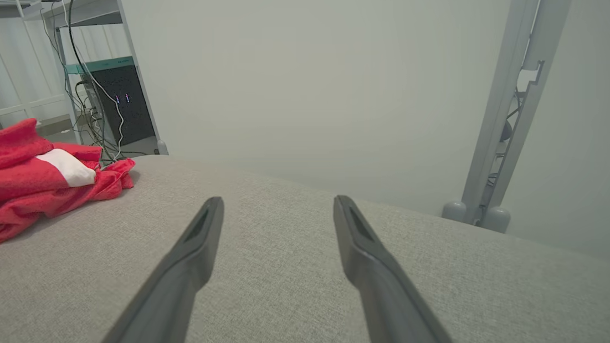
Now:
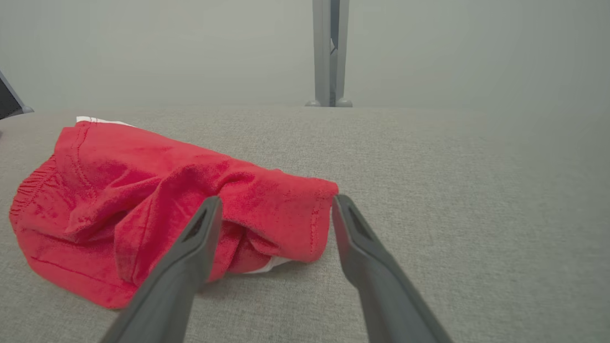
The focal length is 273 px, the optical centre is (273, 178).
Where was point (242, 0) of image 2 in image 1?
[399, 85]
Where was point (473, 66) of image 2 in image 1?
out of view
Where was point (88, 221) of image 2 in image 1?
out of view
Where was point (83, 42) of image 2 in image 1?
[226, 98]
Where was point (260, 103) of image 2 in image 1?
[386, 190]
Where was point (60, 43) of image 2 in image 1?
[206, 95]
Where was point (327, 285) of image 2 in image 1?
out of view
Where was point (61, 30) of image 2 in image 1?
[211, 85]
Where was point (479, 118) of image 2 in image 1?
out of view
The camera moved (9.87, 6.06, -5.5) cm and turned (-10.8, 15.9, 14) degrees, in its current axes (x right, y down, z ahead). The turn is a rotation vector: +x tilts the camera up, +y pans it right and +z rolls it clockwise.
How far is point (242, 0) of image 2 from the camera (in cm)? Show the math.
Match in image 1: (399, 85)
Lens distortion: small
Corrected for the turn = (399, 85) rotated by (10.8, -15.9, -14) degrees = (291, 13)
Disparity in x = 291 - 242 = 49 px
Pixels from centre = 291 - 273 = 18 px
Depth = (focal length · move right - pixels from centre · move ahead) / disparity = (273 · 9.87 - 18 · (-5.5)) / 49 = (2694.51 - (-99)) / 49 = 2793.51 / 49 = 57.0 cm
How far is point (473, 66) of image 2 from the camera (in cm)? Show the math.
Match in image 1: out of view, so can't triangulate
Depth by eye ≈ 54.1 cm
